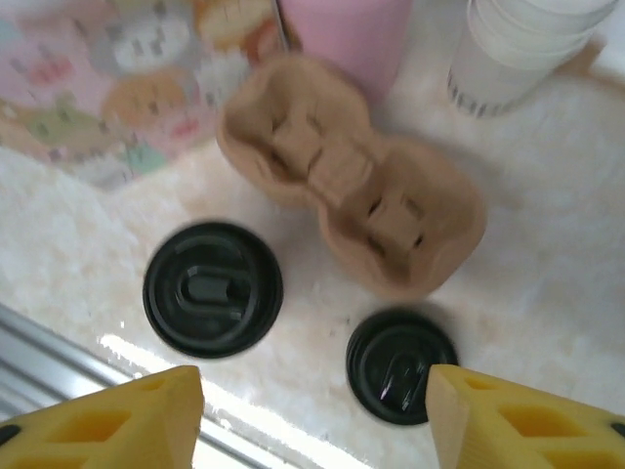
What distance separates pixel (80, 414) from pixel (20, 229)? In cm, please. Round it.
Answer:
40 centimeters
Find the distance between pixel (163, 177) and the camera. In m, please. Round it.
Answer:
0.38 meters
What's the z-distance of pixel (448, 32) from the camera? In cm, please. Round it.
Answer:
38 centimeters
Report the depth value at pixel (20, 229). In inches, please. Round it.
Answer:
15 inches
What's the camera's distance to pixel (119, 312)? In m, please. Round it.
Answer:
0.36 meters
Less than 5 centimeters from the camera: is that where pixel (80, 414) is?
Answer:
No
